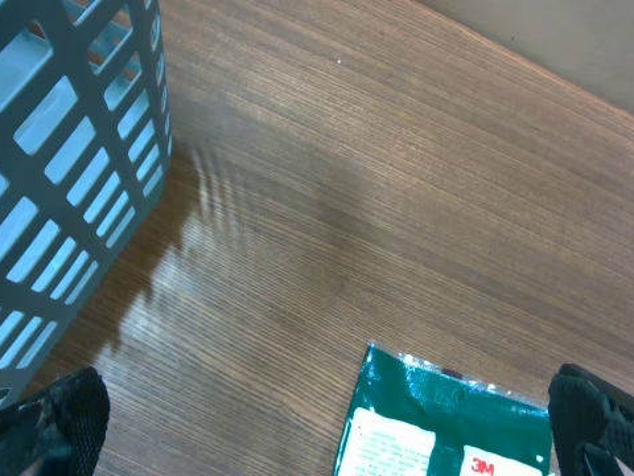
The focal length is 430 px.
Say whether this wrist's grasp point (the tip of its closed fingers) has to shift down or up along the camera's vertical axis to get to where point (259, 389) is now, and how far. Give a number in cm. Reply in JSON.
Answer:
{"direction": "down", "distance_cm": 6.4}

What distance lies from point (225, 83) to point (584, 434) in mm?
348

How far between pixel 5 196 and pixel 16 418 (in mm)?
96

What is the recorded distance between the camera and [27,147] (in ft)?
0.478

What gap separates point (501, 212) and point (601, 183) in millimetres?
108

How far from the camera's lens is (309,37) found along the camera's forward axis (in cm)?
38.6

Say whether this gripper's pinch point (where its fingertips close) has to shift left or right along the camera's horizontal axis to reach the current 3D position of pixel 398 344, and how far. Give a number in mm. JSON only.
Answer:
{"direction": "right", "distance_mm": 55}

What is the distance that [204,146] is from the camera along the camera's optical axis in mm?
335

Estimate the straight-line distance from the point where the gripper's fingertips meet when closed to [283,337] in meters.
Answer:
0.201

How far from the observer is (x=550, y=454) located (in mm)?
277

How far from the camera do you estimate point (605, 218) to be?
35.8 cm

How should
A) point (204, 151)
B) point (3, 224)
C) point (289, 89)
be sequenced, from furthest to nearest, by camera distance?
point (289, 89) → point (204, 151) → point (3, 224)

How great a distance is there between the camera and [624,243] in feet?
1.152

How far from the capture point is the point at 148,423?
10.41 inches

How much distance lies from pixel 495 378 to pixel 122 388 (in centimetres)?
25.0

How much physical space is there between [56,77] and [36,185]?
0.039 m

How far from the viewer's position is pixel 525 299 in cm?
32.3

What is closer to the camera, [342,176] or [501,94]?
[342,176]

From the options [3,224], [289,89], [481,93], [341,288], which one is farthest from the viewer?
[481,93]

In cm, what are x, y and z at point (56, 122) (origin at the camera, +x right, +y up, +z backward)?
(-9.1, 4.0, -15.2)

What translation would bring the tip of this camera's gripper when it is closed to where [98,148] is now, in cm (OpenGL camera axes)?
(-9.5, 7.2, -8.9)

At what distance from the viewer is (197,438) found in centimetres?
26.4

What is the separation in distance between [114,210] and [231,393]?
0.133 metres

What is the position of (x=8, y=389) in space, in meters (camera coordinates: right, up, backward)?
(-0.152, -0.075, -0.215)

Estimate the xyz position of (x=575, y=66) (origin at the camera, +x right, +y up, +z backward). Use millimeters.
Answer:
(246, 163, -397)

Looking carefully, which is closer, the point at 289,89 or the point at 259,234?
the point at 259,234

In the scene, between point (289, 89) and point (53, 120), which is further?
point (289, 89)
